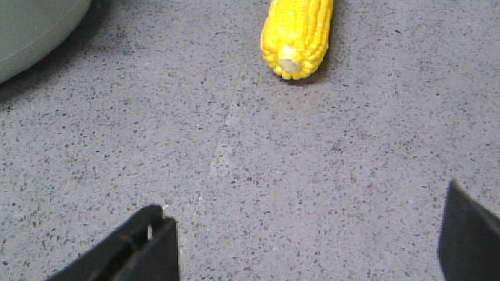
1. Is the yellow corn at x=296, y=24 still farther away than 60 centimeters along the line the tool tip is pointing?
no
